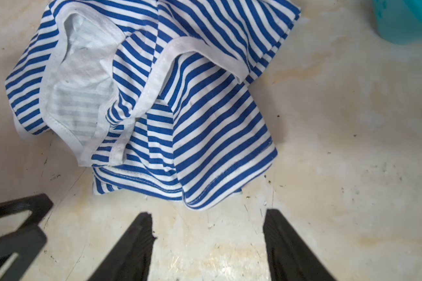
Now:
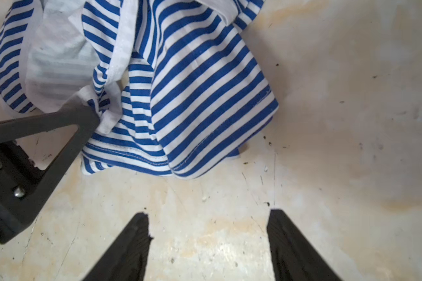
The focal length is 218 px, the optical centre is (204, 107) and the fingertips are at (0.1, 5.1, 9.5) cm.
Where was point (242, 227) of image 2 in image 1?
[242, 252]
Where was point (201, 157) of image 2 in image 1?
[212, 193]
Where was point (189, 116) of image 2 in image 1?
[205, 160]
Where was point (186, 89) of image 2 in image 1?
[205, 138]
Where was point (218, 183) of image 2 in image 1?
[223, 213]
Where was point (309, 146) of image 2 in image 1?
[302, 186]
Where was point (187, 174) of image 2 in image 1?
[198, 208]
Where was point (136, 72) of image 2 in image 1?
[155, 111]
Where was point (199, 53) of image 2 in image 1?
[217, 108]
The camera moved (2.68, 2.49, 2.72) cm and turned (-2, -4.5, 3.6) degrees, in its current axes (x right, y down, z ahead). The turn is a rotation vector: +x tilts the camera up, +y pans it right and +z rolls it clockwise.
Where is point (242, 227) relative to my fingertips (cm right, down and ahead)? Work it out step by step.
In image 1: (242, 252)
Lens distortion: small
Corrected for the turn = (242, 252) rotated by (2, 4.5, -3.6) degrees = (268, 241)
Parallax in x = 268 - 242 = 26 px
Pixels from centre = 268 - 204 = 64 px
Depth = (focal length * move right - pixels from centre * move ahead) / parallax = (218 * 2.68 - 64 * 2.72) / 26 = (584.24 - 174.08) / 26 = 410.16 / 26 = 15.8 cm
Right of the camera ≈ 2.7 cm
Down from the camera ≈ 8.1 cm
From the fingertips = (right, down, depth) - fingertips = (2.7, 8.1, 15.8) - (0.1, 5.1, 9.5) = (2.6, 3.0, 6.3) cm
Between the fingers? no
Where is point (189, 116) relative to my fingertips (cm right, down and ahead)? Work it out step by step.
In image 1: (205, 160)
Lens distortion: small
Corrected for the turn = (205, 160) rotated by (2, 4.5, -3.6) degrees = (225, 151)
Parallax in x = 225 - 189 = 36 px
Pixels from centre = 225 - 204 = 21 px
Depth = (focal length * move right - pixels from centre * move ahead) / parallax = (218 * 2.68 - 21 * 2.72) / 36 = (584.24 - 57.12) / 36 = 527.12 / 36 = 14.6 cm
Right of the camera = (x - centre x) * depth / focal length = (189 - 204) * 14.6 / 218 = -1.0 cm
Down from the camera = (y - centre y) * depth / focal length = (116 - 107) * 14.6 / 218 = 0.6 cm
From the fingertips = (right, down, depth) - fingertips = (-1.0, 0.6, 14.6) - (0.1, 5.1, 9.5) = (-1.1, -4.5, 5.1) cm
Between the fingers? no
